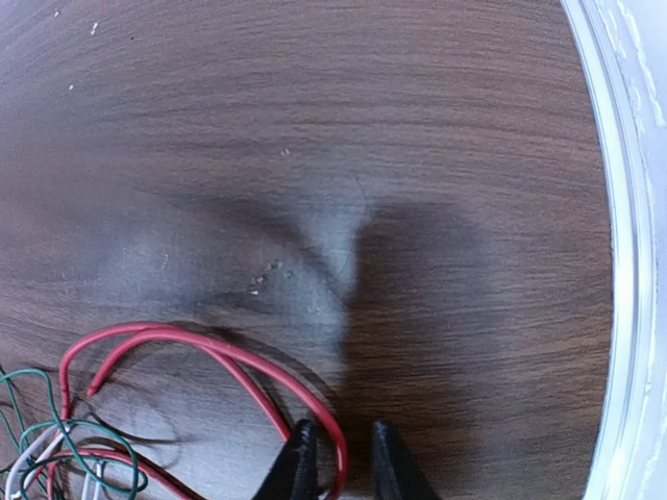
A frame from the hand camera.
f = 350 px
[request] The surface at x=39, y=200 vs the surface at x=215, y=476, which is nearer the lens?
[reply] The surface at x=215, y=476
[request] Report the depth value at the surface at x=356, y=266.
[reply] 10.1 cm
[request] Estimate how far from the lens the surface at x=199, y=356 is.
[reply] 10.5 cm
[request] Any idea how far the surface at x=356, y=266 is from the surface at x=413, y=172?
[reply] 3.2 cm
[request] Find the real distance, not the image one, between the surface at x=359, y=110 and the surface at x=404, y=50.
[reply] 2.9 cm
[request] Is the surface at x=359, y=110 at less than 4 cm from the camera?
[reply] No
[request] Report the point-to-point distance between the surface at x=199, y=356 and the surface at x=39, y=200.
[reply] 11.1 cm
